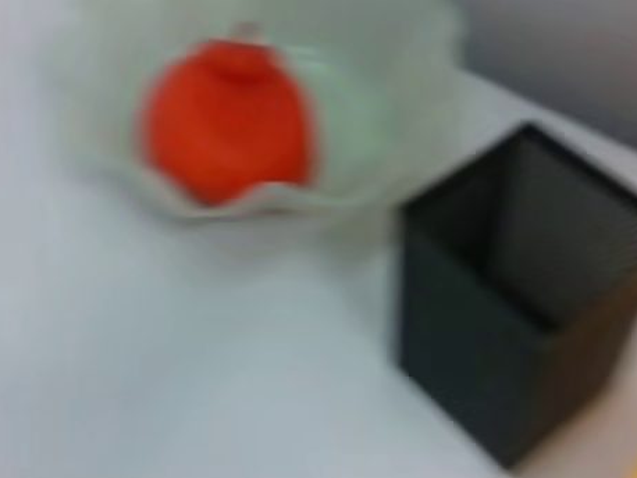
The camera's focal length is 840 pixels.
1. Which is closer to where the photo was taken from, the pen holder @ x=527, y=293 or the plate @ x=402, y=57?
The pen holder, it seems.
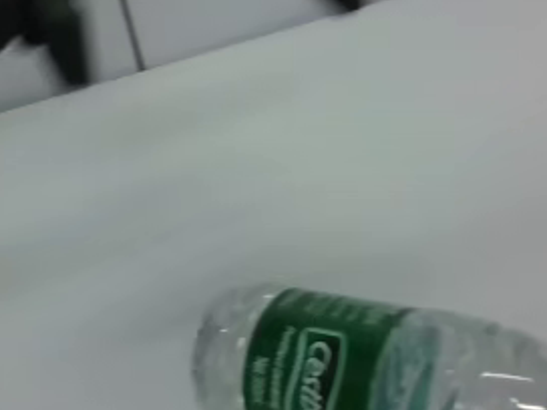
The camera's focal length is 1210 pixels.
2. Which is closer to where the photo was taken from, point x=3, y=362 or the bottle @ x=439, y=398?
The bottle @ x=439, y=398, it seems.
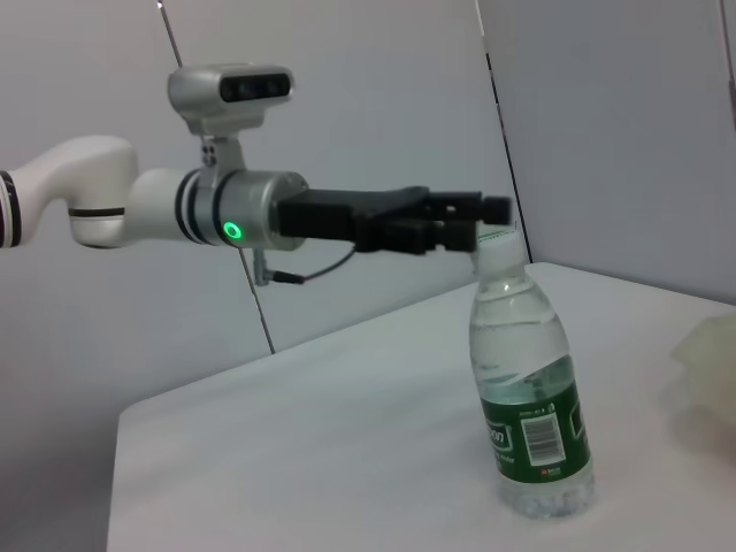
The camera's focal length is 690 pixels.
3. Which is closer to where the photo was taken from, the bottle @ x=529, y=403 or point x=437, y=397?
The bottle @ x=529, y=403, it seems.
